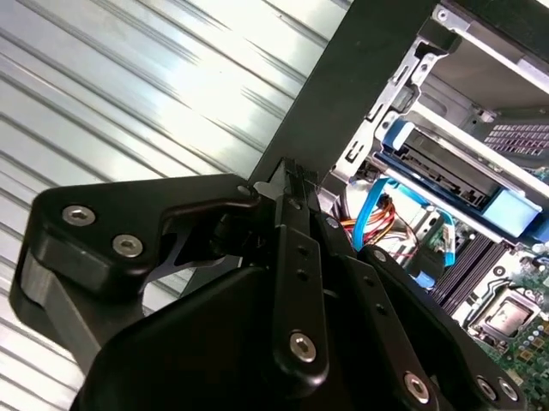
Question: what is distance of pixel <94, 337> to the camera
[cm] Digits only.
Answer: 6.1

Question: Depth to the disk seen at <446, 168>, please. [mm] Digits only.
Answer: 199

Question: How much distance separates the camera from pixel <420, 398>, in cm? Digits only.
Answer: 6.3

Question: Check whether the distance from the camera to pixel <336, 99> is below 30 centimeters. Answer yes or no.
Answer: yes

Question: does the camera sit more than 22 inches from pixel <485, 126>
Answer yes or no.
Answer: no

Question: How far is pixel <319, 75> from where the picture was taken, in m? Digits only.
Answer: 0.172

